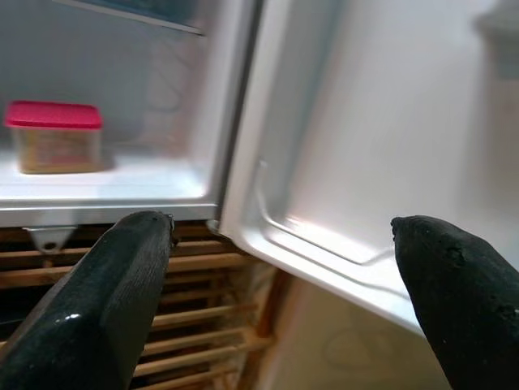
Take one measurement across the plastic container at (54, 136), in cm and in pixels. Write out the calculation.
Actual size ~ 8.2 cm
Edges: (54, 102), (54, 173)
Size in pixels = 173 - 102 = 71 px
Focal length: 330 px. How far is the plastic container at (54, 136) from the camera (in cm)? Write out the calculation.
Distance from the camera = focal length * actual size / size in pixels = 330 * 8.2 / 71 = 38.1 cm
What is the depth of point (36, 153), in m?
0.362
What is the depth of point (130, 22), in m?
0.444
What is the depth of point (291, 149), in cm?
29.9
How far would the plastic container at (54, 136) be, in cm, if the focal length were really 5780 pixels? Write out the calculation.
Distance from the camera = focal length * actual size / size in pixels = 5780 * 8.2 / 71 = 667.5 cm
